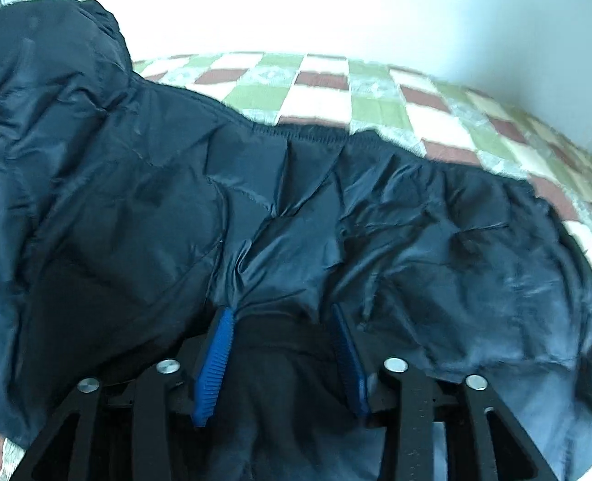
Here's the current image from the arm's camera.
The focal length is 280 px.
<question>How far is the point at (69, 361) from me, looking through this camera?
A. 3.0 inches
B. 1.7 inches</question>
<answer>A</answer>
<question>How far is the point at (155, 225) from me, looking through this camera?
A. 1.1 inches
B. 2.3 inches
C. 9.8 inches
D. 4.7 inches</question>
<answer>D</answer>
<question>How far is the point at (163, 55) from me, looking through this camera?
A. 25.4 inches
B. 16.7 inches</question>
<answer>A</answer>
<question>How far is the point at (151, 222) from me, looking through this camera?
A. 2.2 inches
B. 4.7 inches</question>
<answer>B</answer>
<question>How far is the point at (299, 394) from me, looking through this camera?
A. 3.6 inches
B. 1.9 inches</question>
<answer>A</answer>
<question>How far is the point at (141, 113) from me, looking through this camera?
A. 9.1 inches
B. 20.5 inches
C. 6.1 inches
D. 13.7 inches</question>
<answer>C</answer>
